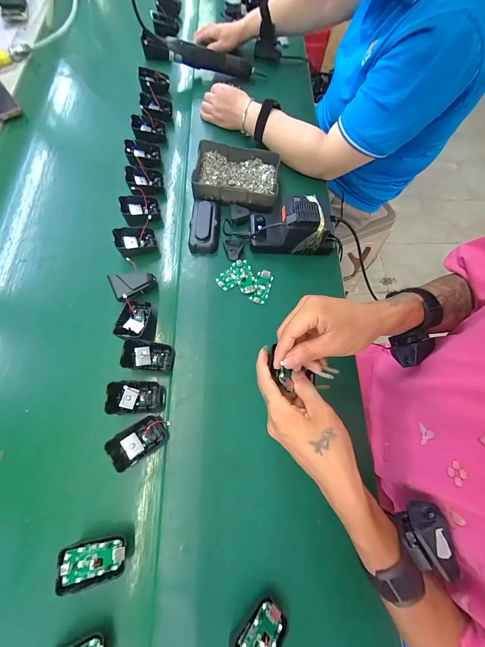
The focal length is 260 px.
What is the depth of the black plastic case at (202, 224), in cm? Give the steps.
Edge pixels: (207, 200), (202, 255)
True size ~ 10.0 cm
Size in pixels = sqrt((207 - 202)**2 + (255 - 200)**2) = 55 px
Distance from the camera = focal length * true size / size in pixels = 260 * 10.0 / 55 = 47.3 cm
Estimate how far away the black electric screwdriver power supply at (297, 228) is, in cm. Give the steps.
Edge pixels: (250, 224), (332, 224)
True size ~ 14.4 cm
Size in pixels = 332 - 250 = 82 px
Distance from the camera = focal length * true size / size in pixels = 260 * 14.4 / 82 = 45.7 cm
